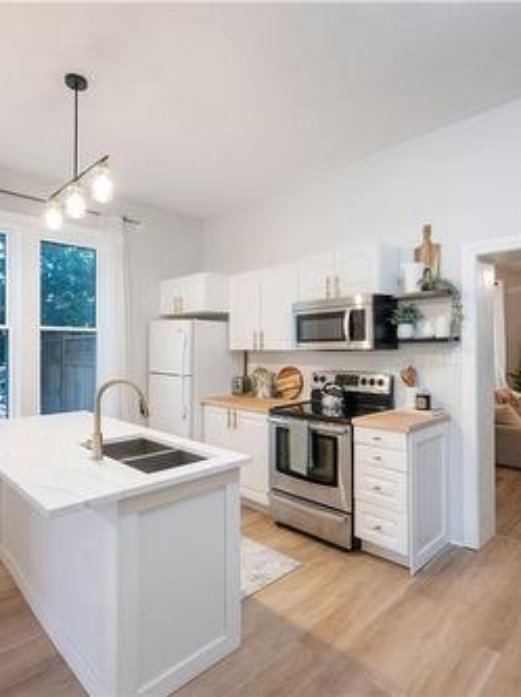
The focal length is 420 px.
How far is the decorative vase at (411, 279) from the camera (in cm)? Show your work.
Endpoints: (412, 261), (412, 292)
Actual span ≈ 22.3 cm
Span in the image = 292 - 261 = 31 px
Depth = focal length · actual span / span in the image = 420 · 22.3 / 31 = 302.1 cm
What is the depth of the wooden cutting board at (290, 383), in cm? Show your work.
Endpoints: (289, 365), (289, 400)
Actual span ≈ 33.8 cm
Span in the image = 400 - 365 = 35 px
Depth = focal length · actual span / span in the image = 420 · 33.8 / 35 = 405.6 cm
